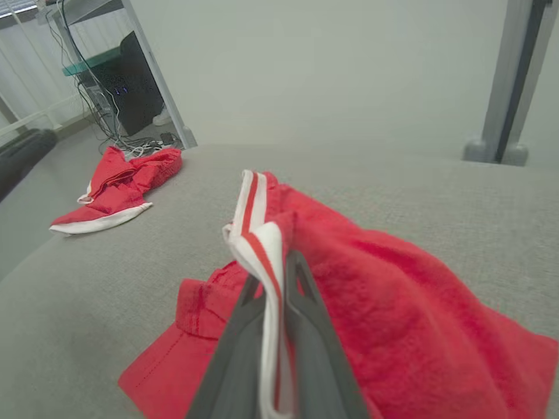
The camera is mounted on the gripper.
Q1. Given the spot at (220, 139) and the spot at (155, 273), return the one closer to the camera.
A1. spot at (155, 273)

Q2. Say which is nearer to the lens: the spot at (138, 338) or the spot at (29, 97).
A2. spot at (138, 338)

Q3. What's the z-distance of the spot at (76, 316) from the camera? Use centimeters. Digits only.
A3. 28.8

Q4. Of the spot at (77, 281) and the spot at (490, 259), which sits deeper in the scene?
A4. spot at (77, 281)

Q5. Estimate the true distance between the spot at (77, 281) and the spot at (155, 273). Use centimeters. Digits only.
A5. 11.5

